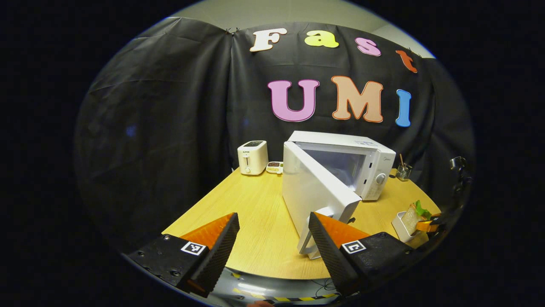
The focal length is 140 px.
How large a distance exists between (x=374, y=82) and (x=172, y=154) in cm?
121.4

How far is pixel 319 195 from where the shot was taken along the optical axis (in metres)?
0.199

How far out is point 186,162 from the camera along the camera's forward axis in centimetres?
58.1

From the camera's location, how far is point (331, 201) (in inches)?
6.43

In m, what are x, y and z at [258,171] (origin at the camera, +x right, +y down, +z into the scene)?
(-0.071, 0.087, 0.677)

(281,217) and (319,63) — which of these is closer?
(281,217)

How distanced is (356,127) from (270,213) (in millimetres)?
723

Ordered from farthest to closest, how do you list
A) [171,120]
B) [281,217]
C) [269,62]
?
1. [269,62]
2. [171,120]
3. [281,217]

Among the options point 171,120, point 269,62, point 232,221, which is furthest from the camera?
point 269,62

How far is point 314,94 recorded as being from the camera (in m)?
0.697

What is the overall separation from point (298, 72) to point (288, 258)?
0.965 metres

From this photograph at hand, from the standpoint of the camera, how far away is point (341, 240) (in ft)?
0.261

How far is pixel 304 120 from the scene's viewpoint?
77.5cm

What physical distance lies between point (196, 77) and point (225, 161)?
2.114ft

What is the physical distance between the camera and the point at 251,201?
471 millimetres

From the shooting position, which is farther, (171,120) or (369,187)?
(171,120)

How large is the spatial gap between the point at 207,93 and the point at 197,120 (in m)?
0.203

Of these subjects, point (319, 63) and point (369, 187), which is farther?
point (319, 63)

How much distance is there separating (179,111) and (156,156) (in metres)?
0.263

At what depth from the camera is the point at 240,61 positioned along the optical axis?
70.5 cm

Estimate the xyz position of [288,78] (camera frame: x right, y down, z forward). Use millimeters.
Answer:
(98, -536, 700)

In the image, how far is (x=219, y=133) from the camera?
0.793 metres

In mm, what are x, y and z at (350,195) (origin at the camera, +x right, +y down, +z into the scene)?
(98, 55, 146)
